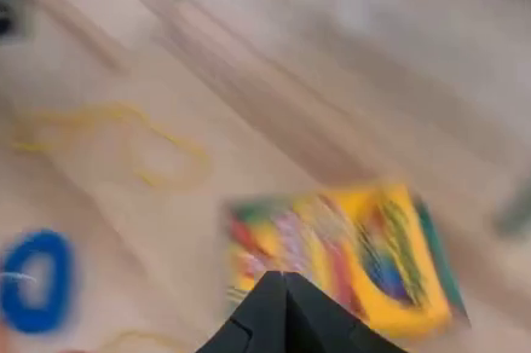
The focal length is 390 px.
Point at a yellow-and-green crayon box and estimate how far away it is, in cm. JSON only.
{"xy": [348, 236], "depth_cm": 22.3}
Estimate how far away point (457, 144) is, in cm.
25.0
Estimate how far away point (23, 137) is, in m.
0.262
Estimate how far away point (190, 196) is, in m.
0.238
